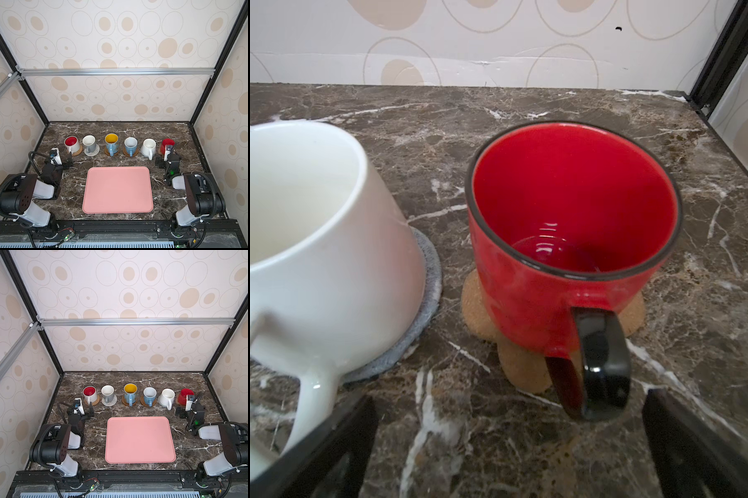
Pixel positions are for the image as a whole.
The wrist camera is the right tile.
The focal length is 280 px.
left/right distance from the fingertips to the red mug at (569, 241)
Use mm. right 41 mm
Gripper aimed at the paw-shaped coaster at (522, 362), within 20 mm? no
